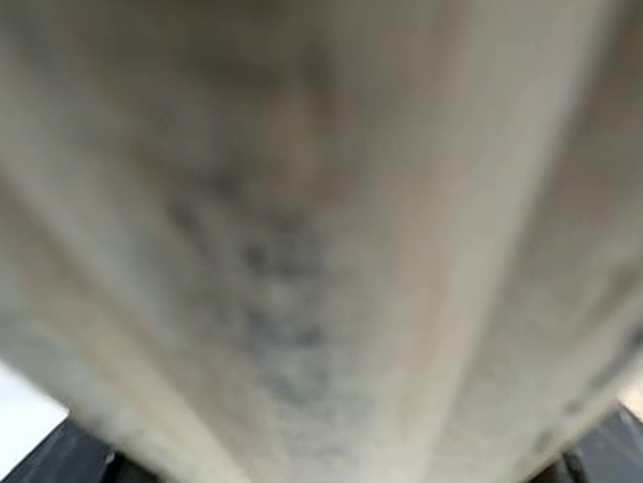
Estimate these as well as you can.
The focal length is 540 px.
Prompt: is the camera less than 8 centimeters away from the spot at pixel <433, 15>
True or false?
Response: true

Prompt: How far are the spot at pixel <433, 15> and the spot at pixel <397, 77> from each other?
Response: 0.4 centimeters

Prompt: In this picture, how far from the camera is the spot at pixel <211, 389>?
Response: 5.1 centimeters

Prompt: Estimate how far from the lens the spot at pixel <195, 18> is.
Response: 3.2 centimeters

